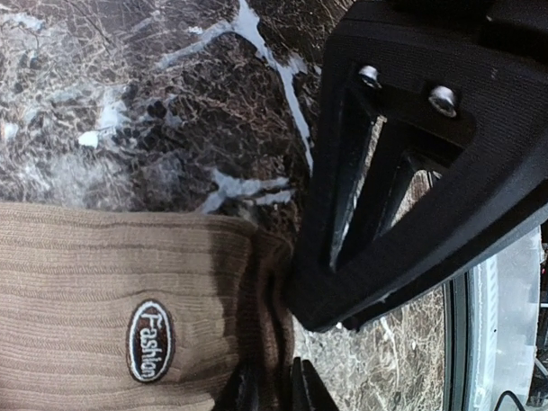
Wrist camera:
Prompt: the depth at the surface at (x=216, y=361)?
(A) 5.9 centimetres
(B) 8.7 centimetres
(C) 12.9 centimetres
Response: B

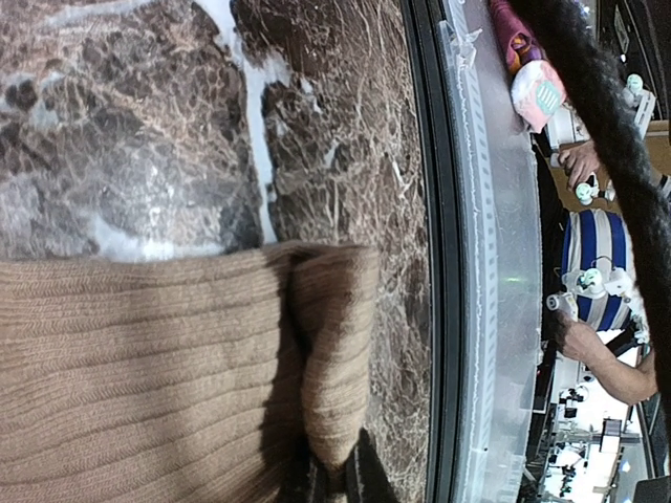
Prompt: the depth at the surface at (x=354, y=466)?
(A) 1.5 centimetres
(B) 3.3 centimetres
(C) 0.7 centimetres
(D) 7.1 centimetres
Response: D

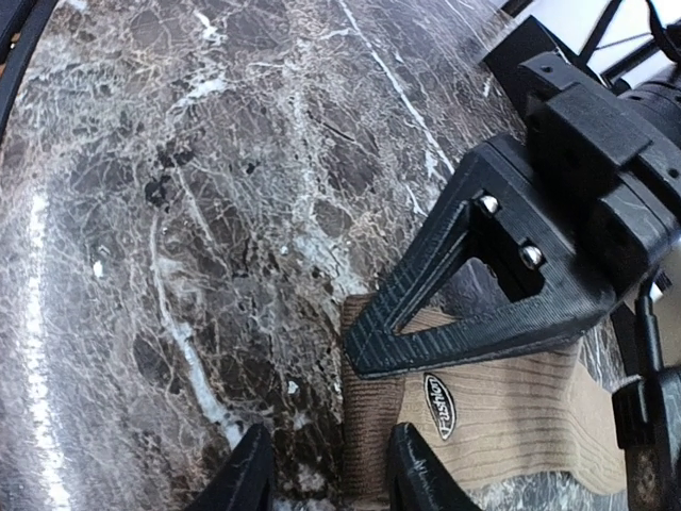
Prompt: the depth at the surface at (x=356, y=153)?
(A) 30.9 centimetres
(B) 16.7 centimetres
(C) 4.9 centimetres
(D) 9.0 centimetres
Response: B

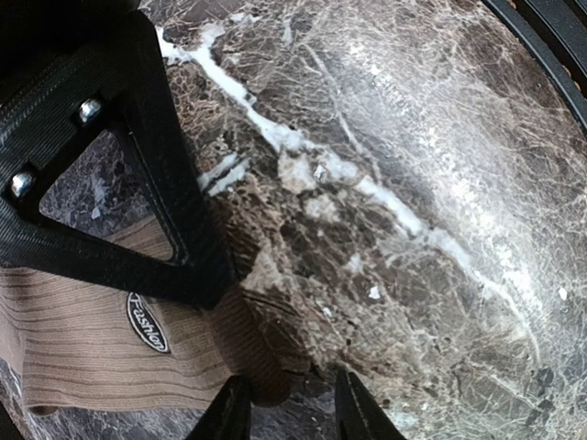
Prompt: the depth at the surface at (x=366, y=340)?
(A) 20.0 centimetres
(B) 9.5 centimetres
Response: B

